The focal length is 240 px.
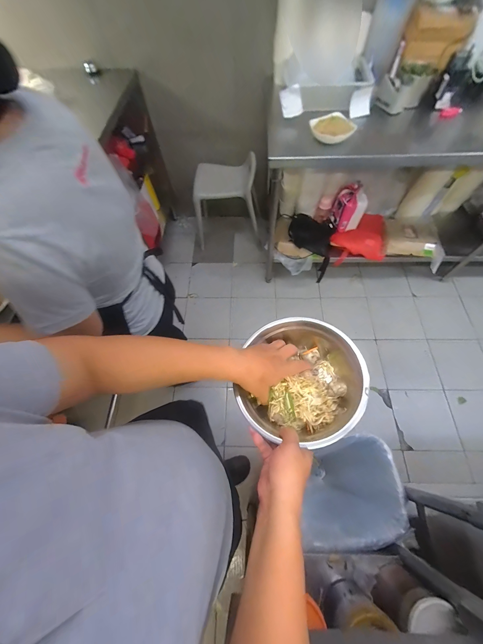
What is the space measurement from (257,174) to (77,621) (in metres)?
1.79

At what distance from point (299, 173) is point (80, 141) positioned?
4.331ft

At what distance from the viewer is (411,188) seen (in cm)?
152.1

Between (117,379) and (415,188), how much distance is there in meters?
1.94

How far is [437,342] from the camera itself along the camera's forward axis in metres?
1.54

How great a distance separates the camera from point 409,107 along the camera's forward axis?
1.09 meters

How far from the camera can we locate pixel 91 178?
0.44 m

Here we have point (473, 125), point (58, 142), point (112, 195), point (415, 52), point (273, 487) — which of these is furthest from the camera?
point (473, 125)

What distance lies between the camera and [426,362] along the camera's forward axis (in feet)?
4.83

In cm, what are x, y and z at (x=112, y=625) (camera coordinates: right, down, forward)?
(-9.2, 21.8, 17.5)

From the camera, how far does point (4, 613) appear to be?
0.14 metres

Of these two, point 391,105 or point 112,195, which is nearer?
point 112,195

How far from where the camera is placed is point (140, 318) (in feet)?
2.21

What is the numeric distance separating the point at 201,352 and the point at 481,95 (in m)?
1.82

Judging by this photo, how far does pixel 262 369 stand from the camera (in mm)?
415

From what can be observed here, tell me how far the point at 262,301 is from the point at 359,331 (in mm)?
657

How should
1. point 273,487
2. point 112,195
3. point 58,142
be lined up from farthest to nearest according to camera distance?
point 112,195 → point 58,142 → point 273,487

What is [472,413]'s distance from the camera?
4.319ft

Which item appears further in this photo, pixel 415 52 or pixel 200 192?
pixel 200 192

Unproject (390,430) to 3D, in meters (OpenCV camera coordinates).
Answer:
(0.804, 0.584, 1.295)

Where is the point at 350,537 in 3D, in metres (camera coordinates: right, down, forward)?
(0.326, 0.642, 0.718)

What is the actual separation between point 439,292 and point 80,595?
2163 mm

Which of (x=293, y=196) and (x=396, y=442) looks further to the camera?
(x=293, y=196)
